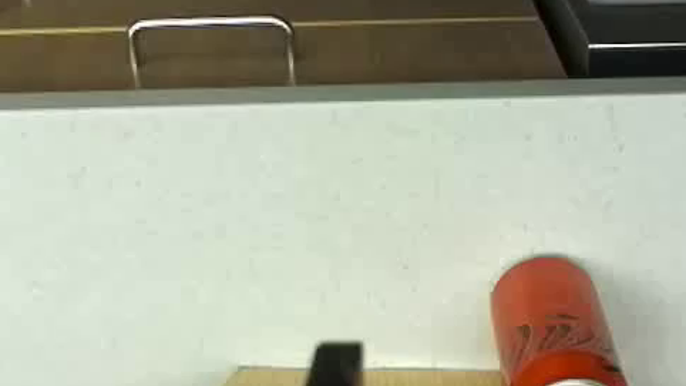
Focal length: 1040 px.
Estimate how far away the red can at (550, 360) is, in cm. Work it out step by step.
Actual span ≈ 6.0 cm
Edges: (504, 376), (610, 340)
Span in pixels = √((610 - 504)² + (376 - 340)²) = 112 px
Distance from the camera = focal length · actual span / span in pixels = 1040 · 6.0 / 112 = 55.7 cm
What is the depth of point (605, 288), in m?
0.642
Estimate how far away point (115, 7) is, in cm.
79.9
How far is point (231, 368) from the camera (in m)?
0.661
